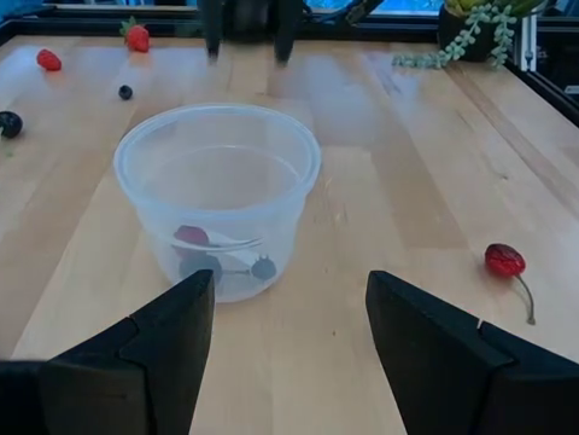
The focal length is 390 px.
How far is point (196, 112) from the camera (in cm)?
23.3
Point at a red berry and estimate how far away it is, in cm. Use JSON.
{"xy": [504, 261], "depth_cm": 24.7}
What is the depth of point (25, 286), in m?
0.240
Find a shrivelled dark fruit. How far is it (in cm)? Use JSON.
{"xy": [6, 121], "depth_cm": 36.1}
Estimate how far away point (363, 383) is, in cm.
20.0
